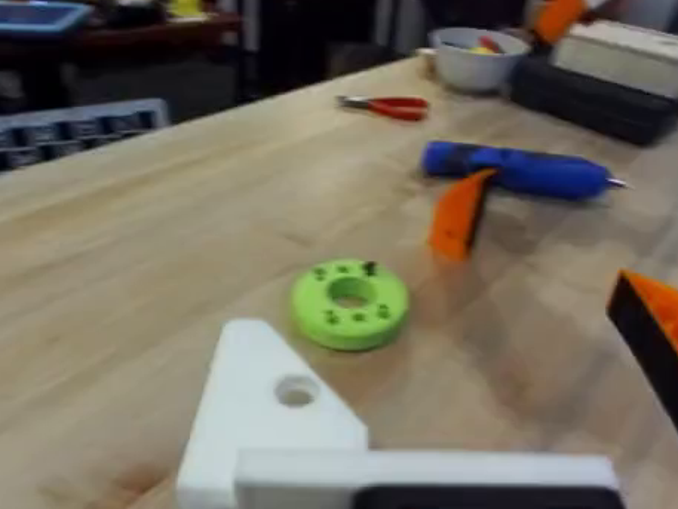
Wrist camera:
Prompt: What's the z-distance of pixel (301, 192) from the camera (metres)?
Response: roughly 0.58 m

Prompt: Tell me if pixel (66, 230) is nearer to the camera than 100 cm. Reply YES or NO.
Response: YES

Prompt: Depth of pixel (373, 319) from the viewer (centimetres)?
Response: roughly 39 cm

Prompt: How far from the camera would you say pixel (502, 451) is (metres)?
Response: roughly 0.33 m

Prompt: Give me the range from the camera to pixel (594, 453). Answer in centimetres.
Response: roughly 33 cm

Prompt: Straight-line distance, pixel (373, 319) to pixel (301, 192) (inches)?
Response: roughly 9 in

